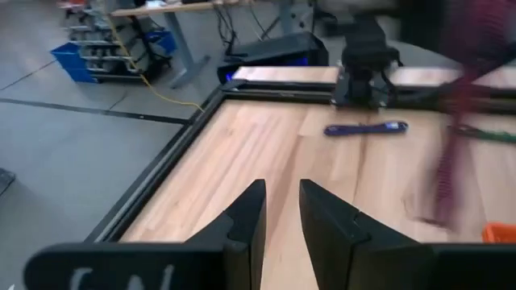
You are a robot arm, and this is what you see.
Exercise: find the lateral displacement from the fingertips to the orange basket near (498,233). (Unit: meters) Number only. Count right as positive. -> +0.275
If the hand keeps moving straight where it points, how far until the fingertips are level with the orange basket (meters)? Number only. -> 0.160
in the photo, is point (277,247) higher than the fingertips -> no
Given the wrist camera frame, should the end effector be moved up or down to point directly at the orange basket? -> down
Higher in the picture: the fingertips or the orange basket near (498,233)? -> the fingertips
